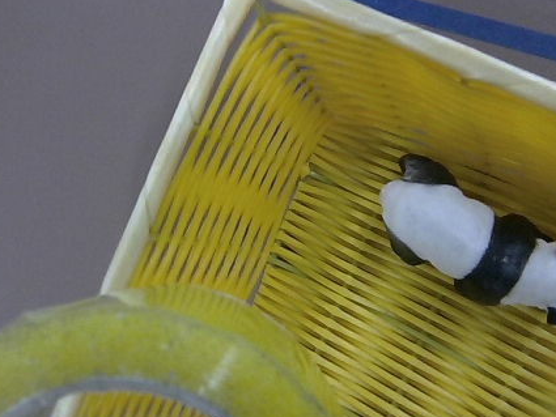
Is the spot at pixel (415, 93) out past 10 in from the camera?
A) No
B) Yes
A) No
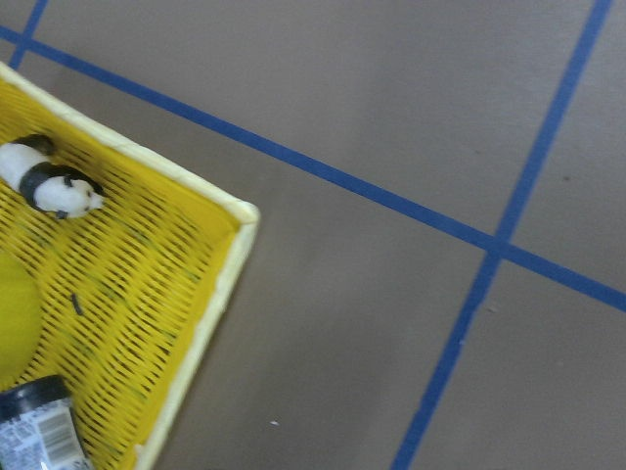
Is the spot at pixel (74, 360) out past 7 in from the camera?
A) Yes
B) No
A) Yes
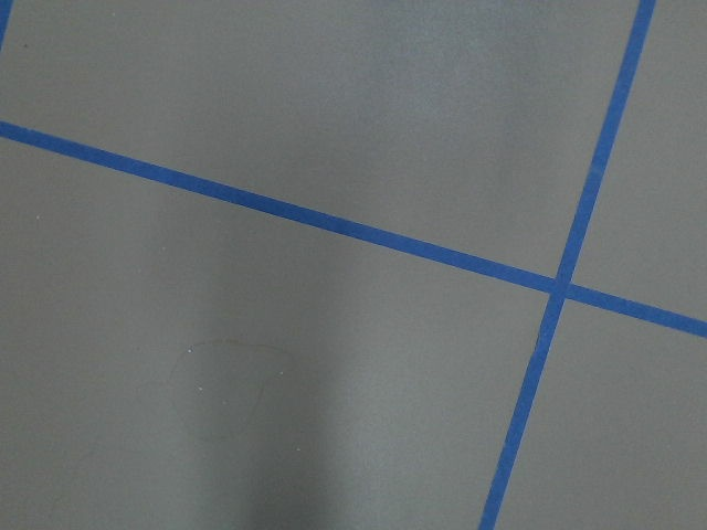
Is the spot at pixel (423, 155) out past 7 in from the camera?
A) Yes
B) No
A) Yes
